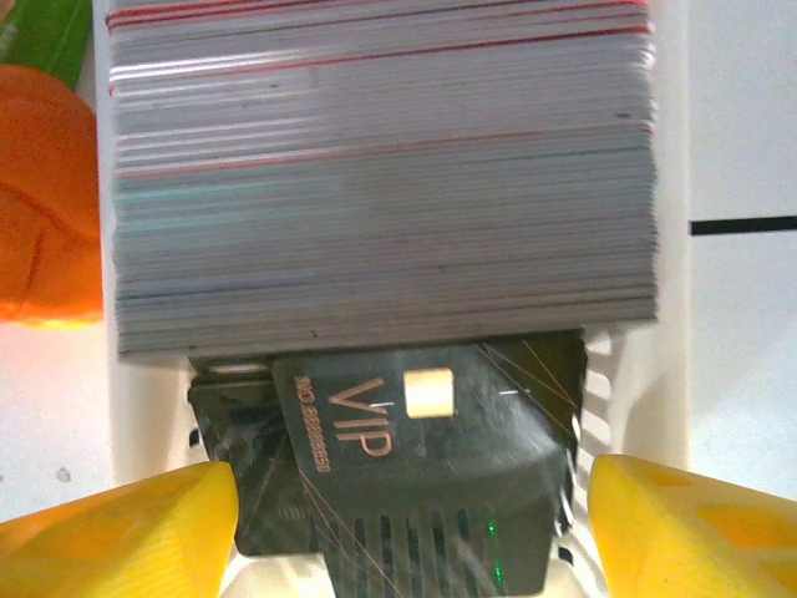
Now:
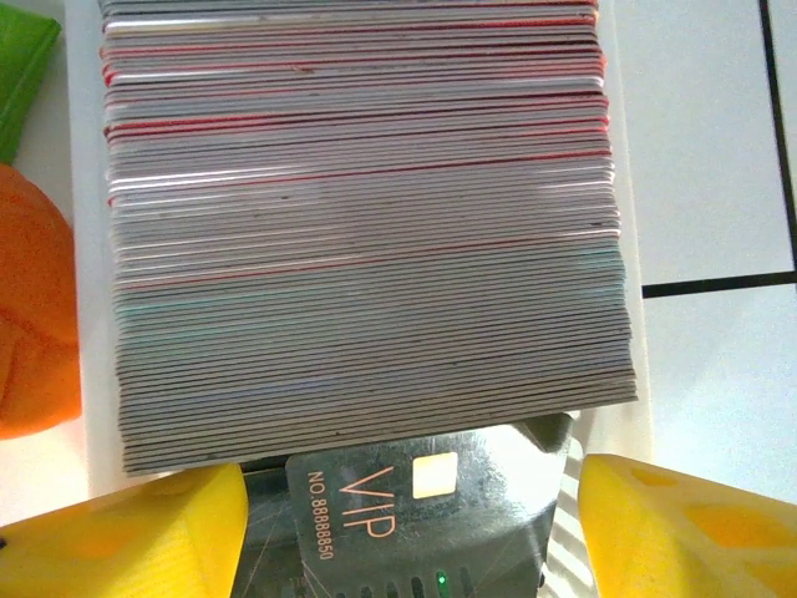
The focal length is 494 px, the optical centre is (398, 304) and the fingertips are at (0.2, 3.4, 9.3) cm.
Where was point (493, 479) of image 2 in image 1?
[495, 404]
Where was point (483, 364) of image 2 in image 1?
[477, 270]
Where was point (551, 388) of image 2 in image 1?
[554, 300]
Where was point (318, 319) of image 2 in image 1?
[301, 214]
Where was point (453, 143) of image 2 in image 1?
[456, 23]
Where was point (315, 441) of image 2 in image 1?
[297, 342]
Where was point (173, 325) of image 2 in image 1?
[164, 215]
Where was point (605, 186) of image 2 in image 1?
[639, 70]
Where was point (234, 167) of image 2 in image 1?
[225, 55]
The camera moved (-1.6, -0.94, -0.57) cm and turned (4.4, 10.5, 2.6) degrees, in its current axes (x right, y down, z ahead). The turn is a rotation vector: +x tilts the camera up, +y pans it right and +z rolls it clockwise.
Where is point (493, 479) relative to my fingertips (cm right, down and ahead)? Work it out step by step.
Match in image 1: (495, 404)
Lens distortion: small
Corrected for the turn = (495, 404) rotated by (-4.4, -10.5, -2.6) degrees = (409, 439)
Shift in x = 409 - 493 = -84 px
Pixels from centre = 409 - 398 = 11 px
Depth = (focal length × move right - pixels from centre × move ahead) / shift = (494 × (-1.6) - 11 × (-0.57)) / (-84) = (-790.4 - (-6.27)) / (-84) = -784.13 / (-84) = 9.3 cm
Right of the camera = (x - centre x) × depth / focal length = (493 - 398) × 9.3 / 494 = 1.8 cm
Down from the camera = (y - centre y) × depth / focal length = (479 - 304) × 9.3 / 494 = 3.3 cm
From the fingertips = (right, down, depth) - fingertips = (1.8, 3.3, 9.3) - (0.2, 3.4, 9.3) = (1.6, -0.1, 0.0) cm
Between the fingers? yes
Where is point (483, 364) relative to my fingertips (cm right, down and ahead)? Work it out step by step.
Match in image 1: (477, 270)
Lens distortion: small
Corrected for the turn = (477, 270) rotated by (-4.4, -10.5, -2.6) degrees = (385, 307)
Shift in x = 385 - 483 = -98 px
Pixels from centre = 385 - 398 = -13 px
Depth = (focal length × move right - pixels from centre × move ahead) / shift = (494 × (-1.6) - (-13) × (-0.57)) / (-98) = (-790.4 - 7.41) / (-98) = -797.81 / (-98) = 8.1 cm
Right of the camera = (x - centre x) × depth / focal length = (483 - 398) × 8.1 / 494 = 1.4 cm
Down from the camera = (y - centre y) × depth / focal length = (364 - 304) × 8.1 / 494 = 1.0 cm
From the fingertips = (right, down, depth) - fingertips = (1.4, 1.0, 8.1) - (0.2, 3.4, 9.3) = (1.2, -2.4, -1.2) cm
Between the fingers? no
